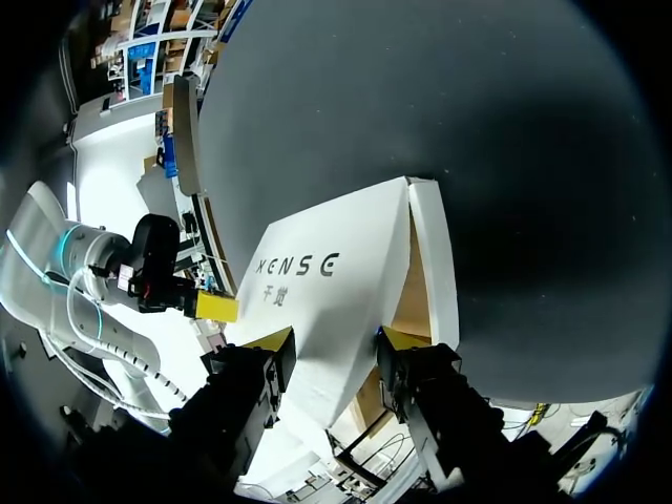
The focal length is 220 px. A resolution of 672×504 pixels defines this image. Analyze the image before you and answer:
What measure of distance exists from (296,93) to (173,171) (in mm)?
2258

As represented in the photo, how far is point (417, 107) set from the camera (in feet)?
0.43

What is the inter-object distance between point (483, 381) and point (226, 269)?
1.41 meters

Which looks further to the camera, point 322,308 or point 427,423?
point 322,308

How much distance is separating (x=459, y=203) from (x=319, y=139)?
0.505 feet

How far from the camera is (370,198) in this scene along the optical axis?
0.14 m

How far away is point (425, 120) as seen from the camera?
0.427 feet

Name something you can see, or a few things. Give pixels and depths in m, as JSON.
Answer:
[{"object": "printed lid", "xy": [316, 273], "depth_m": 0.152}]

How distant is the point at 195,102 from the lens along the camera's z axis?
56.67 inches

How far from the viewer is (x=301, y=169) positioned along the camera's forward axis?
0.25 meters

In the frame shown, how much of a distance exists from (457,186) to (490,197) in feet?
0.08

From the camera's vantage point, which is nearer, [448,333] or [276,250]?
[448,333]

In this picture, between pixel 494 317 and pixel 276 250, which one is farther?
pixel 276 250

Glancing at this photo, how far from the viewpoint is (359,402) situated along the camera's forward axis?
1.09m

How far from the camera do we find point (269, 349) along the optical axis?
88 mm

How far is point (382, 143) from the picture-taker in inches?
6.41

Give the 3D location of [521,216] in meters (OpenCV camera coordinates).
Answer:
(0.117, -0.023, 0.104)

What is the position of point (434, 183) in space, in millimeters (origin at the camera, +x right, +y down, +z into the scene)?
(65, -47, 136)
